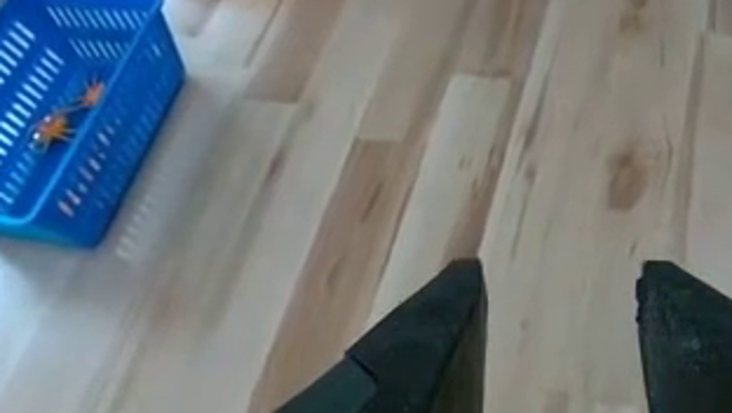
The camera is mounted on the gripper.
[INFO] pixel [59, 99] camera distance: 519 millimetres
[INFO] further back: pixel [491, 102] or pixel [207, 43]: Pixel [207, 43]
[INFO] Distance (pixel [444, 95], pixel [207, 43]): 171 millimetres
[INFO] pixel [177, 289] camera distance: 419 millimetres
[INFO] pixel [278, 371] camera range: 376 millimetres
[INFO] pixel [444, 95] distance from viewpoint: 426 millimetres
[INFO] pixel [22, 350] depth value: 432 millimetres
